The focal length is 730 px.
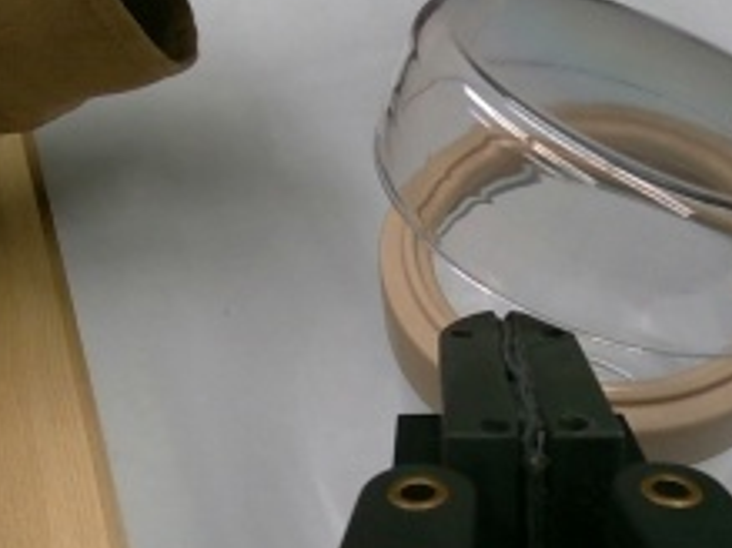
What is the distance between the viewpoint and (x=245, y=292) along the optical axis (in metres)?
0.250

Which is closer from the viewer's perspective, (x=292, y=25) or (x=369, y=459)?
(x=369, y=459)

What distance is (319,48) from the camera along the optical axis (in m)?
0.341

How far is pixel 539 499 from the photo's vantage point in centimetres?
7.2

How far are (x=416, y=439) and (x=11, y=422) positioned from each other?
0.204m

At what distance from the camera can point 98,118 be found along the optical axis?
32.4cm

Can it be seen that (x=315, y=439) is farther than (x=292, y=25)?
No

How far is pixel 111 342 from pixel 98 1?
0.335 ft

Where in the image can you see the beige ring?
(706, 412)

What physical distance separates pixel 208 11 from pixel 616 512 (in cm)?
35.5

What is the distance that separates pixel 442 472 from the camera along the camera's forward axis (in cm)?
7.0

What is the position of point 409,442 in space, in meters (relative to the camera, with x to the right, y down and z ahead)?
(0.005, 0.020, 0.086)

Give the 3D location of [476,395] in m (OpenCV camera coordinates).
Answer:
(0.013, 0.014, 0.082)

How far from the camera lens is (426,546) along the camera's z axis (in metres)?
0.060

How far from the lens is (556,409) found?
76 millimetres

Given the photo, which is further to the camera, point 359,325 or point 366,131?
point 366,131

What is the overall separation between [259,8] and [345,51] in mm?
61

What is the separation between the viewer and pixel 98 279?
263mm
